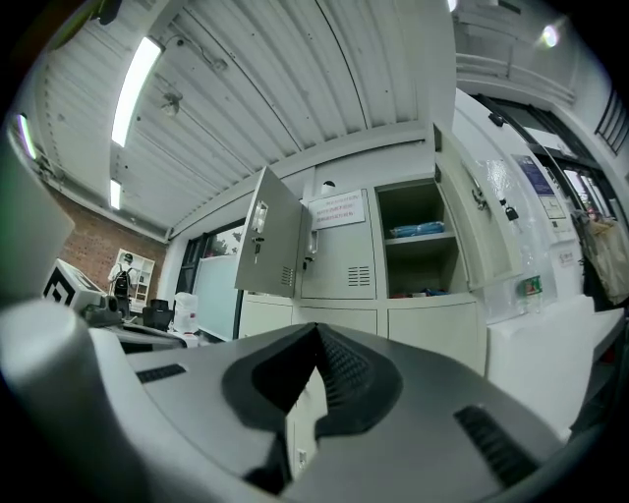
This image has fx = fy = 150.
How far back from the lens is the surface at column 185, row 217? 270.0 centimeters
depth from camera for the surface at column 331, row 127 119.4 centimeters
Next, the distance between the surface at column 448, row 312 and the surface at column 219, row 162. 240.9 centimeters
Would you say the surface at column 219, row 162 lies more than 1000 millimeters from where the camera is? Yes
